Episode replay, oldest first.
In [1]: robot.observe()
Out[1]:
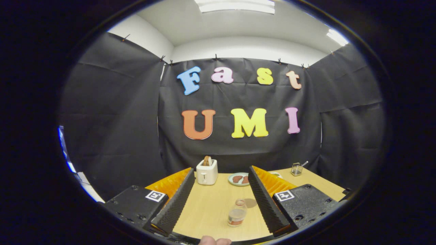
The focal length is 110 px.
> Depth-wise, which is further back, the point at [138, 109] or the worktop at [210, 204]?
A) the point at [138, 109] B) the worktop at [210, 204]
A)
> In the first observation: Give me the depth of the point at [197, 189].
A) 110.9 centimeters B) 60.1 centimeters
B)
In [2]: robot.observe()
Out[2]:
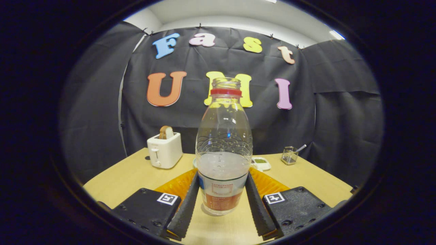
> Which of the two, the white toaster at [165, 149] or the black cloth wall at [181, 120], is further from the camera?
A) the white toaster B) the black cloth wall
B)
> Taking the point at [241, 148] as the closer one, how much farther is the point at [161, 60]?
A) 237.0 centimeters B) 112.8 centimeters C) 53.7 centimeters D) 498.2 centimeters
C)
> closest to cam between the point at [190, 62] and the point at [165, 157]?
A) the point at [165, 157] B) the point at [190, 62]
A)
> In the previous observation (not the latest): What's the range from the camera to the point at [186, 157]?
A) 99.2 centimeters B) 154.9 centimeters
A)
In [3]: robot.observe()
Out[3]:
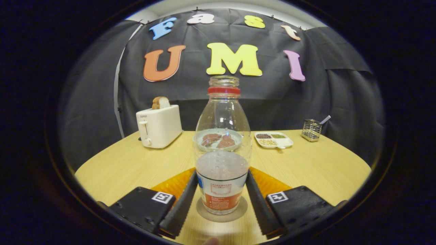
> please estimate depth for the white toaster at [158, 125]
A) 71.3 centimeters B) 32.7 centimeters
B)
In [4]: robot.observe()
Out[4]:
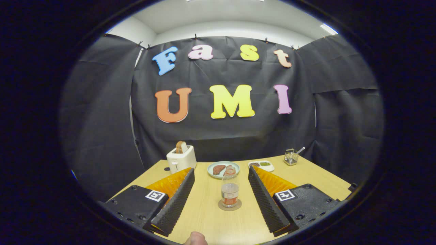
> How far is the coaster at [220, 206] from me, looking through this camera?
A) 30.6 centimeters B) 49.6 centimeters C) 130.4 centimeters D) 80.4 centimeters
A)
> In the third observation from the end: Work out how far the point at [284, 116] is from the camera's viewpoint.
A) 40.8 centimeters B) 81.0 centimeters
B)
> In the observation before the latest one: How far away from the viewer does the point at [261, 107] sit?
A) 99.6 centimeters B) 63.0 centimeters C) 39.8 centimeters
B)
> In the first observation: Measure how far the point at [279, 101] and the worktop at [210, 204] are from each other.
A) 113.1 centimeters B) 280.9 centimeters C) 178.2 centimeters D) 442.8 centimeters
A)
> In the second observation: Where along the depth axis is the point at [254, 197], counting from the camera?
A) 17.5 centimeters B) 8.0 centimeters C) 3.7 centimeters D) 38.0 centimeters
B)
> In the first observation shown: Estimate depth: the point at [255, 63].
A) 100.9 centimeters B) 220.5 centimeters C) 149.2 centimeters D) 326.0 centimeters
A)
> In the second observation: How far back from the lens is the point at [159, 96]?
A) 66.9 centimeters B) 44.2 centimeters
A)
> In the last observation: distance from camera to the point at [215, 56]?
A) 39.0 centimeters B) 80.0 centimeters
B)
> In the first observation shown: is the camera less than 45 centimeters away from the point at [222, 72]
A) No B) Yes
A)
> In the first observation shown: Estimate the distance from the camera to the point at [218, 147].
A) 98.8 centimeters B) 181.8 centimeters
A)
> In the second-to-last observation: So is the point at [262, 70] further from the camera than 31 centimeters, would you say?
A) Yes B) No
A)
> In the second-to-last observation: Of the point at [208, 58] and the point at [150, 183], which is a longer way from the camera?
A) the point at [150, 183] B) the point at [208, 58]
B)
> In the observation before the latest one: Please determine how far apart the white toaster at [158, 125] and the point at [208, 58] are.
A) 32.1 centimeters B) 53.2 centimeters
B)
